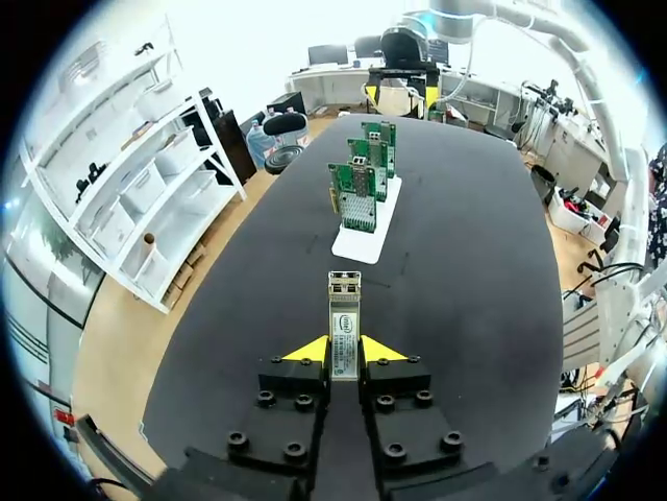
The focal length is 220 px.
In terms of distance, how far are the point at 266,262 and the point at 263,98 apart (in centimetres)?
262.1

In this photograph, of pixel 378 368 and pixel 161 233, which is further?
pixel 161 233

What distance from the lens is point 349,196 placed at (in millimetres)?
297

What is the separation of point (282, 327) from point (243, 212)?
160.5 cm

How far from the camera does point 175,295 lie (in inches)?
46.55

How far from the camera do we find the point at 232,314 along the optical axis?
0.323 meters

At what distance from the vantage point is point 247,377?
26.2cm

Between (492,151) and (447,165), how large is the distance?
0.225 meters

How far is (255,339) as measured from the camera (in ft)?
0.972

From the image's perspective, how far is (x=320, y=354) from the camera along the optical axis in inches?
3.56

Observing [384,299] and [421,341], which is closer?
[421,341]

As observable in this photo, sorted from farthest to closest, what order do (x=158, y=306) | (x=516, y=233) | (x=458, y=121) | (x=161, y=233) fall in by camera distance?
1. (x=458, y=121)
2. (x=161, y=233)
3. (x=158, y=306)
4. (x=516, y=233)

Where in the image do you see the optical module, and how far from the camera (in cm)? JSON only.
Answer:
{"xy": [343, 318], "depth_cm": 10.0}

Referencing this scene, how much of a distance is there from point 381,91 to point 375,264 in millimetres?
1757

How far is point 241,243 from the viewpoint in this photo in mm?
410

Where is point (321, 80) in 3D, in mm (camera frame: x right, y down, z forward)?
(-347, -2723, 2622)

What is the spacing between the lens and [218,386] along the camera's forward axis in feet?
0.826

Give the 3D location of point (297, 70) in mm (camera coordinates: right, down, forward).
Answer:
(-640, -2558, 2188)
